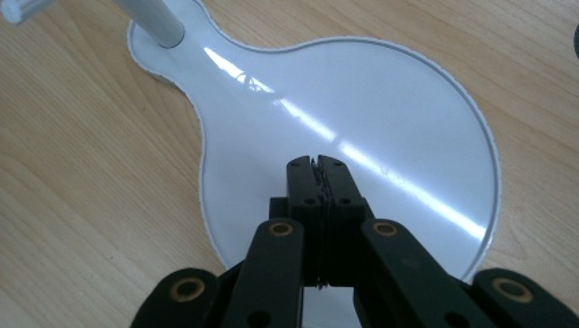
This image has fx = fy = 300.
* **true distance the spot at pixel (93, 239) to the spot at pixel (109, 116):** 8.5 cm
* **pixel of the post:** (160, 23)
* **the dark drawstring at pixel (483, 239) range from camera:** not in this picture
